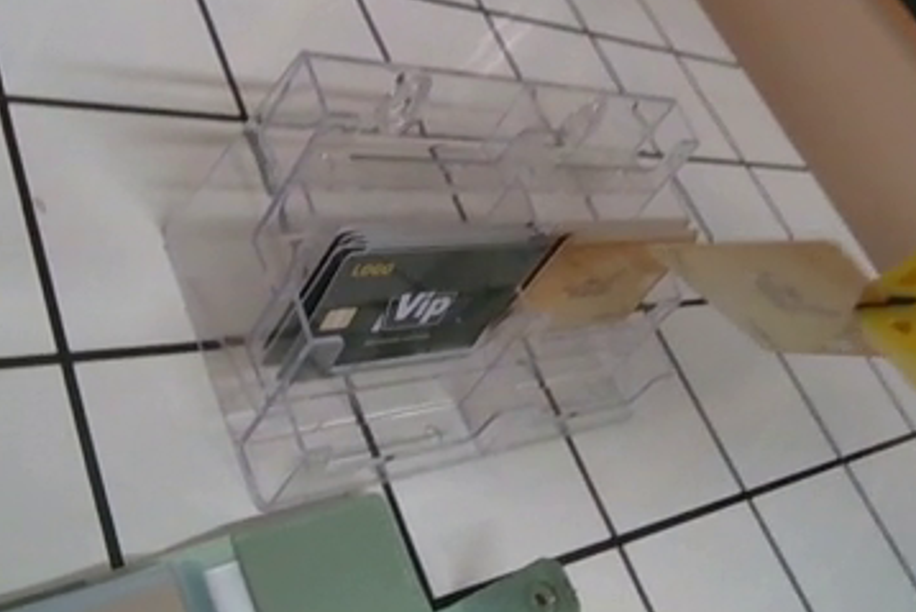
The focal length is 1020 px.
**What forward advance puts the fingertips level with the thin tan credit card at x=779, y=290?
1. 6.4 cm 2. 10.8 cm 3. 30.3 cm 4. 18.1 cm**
4

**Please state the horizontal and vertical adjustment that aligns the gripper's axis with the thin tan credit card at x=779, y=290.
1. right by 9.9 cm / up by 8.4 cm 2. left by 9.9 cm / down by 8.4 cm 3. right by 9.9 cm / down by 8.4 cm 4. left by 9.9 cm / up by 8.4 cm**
3

